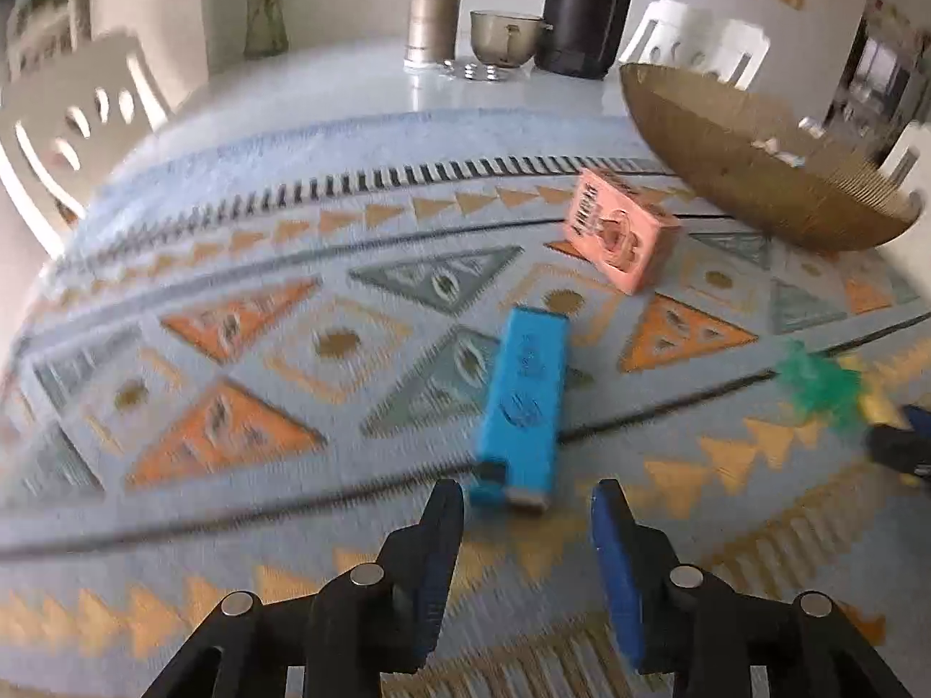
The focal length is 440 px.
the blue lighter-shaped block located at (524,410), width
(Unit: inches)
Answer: 0.9 inches.
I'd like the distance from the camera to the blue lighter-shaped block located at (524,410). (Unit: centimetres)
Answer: 14.1 centimetres.
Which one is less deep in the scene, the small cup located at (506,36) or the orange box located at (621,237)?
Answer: The orange box.
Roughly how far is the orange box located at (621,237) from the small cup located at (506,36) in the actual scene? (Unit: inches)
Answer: 18.2 inches.
